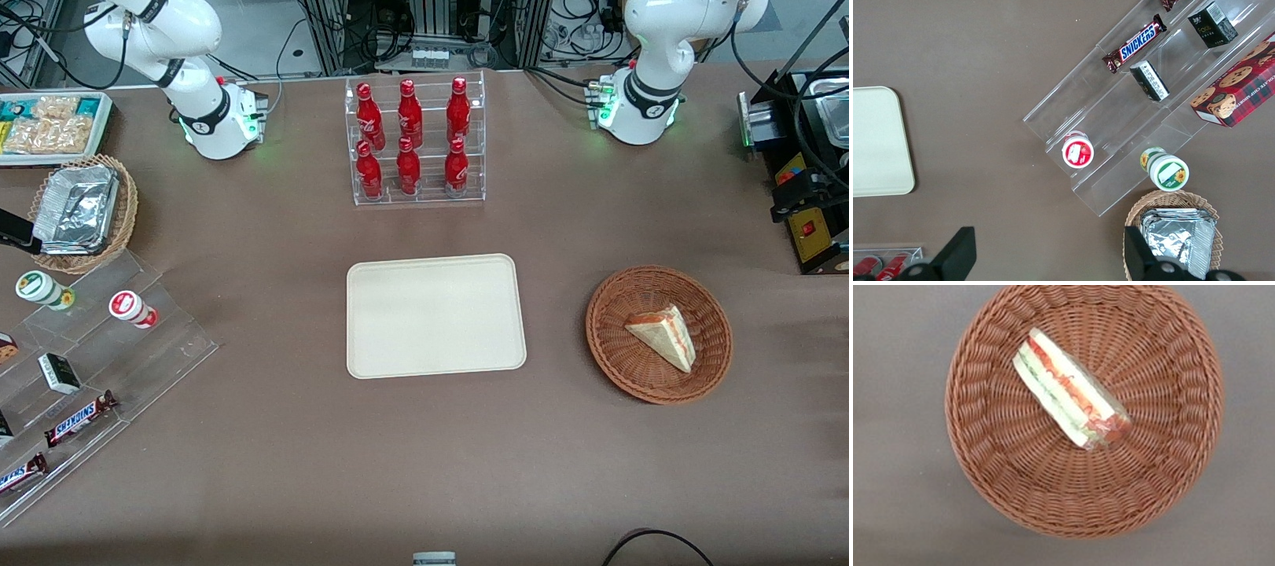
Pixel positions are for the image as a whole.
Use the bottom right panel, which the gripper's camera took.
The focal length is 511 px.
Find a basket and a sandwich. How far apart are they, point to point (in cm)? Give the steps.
Basket: pixel (981, 424), depth ≈ 58.1 cm
Sandwich: pixel (1070, 389), depth ≈ 49.1 cm
Difference in the image plane ≈ 10.1 cm
Depth difference = 58.1 - 49.1 = 9.0 cm
Distance = sqrt(difference in the image plane^2 + depth difference^2) = sqrt(10.1^2 + 9.0^2) = 13.5 cm
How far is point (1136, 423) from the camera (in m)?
0.584
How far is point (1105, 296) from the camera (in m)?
0.538
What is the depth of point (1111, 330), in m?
0.559
